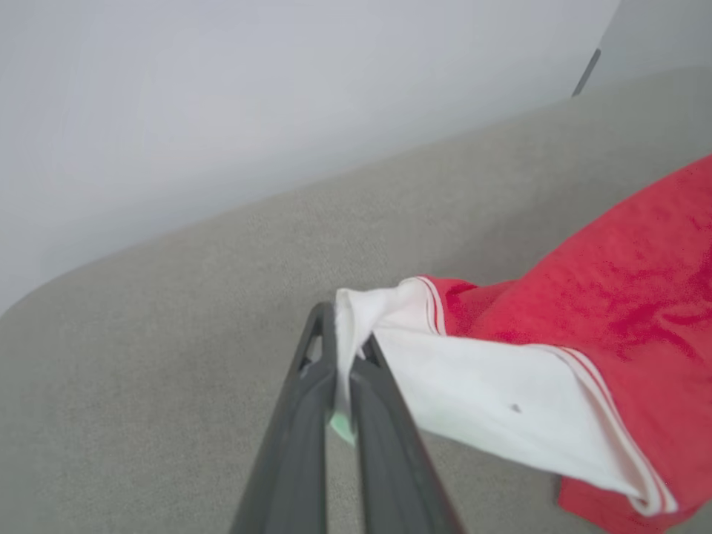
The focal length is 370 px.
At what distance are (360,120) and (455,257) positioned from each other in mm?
290

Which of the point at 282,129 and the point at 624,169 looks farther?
the point at 282,129

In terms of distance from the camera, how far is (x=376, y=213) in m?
0.393

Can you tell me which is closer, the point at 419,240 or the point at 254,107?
the point at 419,240

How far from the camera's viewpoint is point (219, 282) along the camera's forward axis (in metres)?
0.354

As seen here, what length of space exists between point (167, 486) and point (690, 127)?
71.2 cm

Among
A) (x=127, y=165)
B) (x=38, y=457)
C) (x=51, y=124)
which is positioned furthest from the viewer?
(x=127, y=165)

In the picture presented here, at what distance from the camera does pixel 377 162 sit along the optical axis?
43.2 centimetres

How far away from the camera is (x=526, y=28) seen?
50.2 centimetres

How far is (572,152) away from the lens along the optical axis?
44.0 centimetres

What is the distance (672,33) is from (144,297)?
102.9cm

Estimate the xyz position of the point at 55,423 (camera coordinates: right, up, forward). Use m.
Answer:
(-0.259, -0.135, 0.297)

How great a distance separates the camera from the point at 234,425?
292mm

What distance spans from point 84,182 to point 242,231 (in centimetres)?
21.7

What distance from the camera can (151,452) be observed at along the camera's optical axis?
284 mm

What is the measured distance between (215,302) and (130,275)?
102 mm

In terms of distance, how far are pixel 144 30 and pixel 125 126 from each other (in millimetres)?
120

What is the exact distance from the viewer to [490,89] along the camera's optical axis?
581 millimetres

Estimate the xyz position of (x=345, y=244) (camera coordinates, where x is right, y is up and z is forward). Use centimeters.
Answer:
(-1.0, 2.4, 37.3)

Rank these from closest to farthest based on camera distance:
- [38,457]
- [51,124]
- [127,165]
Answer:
1. [38,457]
2. [51,124]
3. [127,165]

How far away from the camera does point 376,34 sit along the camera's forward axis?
1.420ft

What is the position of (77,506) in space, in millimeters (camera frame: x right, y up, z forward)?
(-216, -188, 268)

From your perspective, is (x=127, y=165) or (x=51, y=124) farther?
(x=127, y=165)
